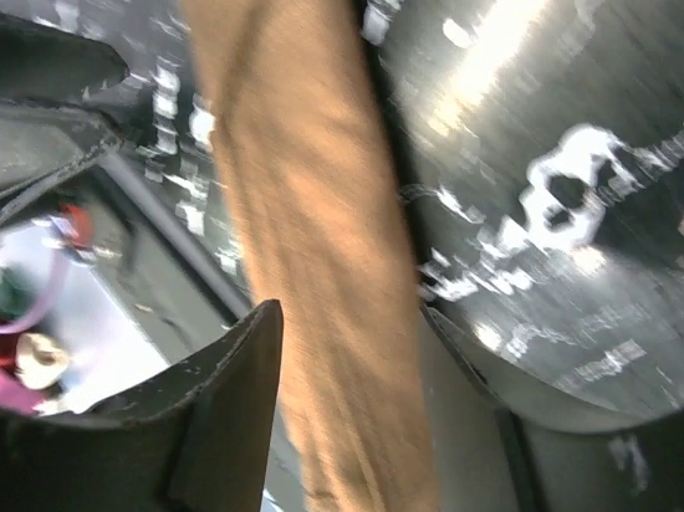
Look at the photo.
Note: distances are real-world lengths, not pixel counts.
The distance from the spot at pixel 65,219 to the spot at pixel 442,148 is 0.37 metres.
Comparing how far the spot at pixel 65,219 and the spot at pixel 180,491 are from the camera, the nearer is the spot at pixel 180,491.
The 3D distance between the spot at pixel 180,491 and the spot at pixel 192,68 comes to 0.23 metres.
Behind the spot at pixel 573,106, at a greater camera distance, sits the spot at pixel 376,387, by 0.06 metres.
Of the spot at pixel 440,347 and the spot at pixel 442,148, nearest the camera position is the spot at pixel 440,347.
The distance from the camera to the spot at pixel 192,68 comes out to 0.25 metres.
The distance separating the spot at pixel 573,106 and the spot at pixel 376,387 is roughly 0.13 metres.
